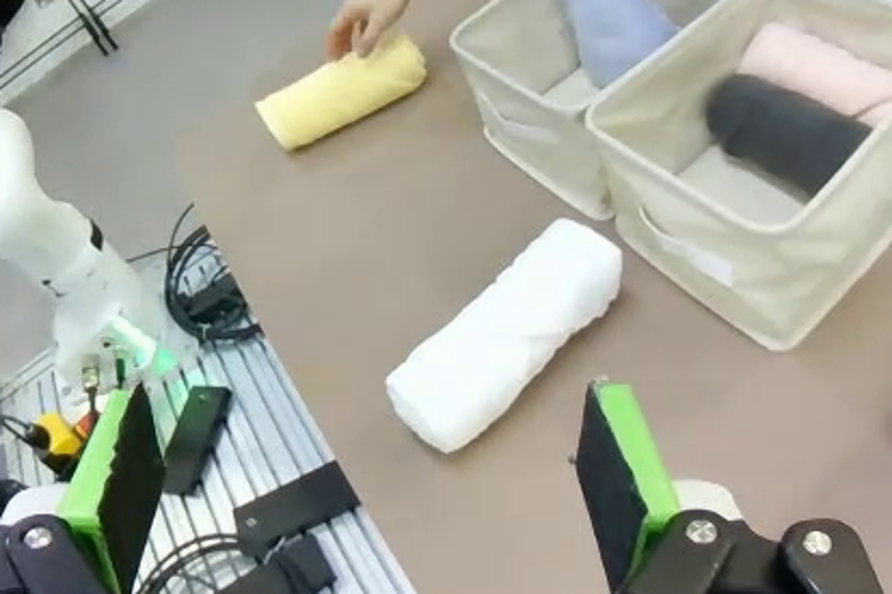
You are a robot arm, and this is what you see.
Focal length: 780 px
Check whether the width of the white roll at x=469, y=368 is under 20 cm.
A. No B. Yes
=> B
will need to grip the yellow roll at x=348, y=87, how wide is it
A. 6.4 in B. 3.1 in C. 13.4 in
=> B
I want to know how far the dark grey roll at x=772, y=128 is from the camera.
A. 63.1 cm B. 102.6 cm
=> A
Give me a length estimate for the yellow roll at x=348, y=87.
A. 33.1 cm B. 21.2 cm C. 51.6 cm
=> B
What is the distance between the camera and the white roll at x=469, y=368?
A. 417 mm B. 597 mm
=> B
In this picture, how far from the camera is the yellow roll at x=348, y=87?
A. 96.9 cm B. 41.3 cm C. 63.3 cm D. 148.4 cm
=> A
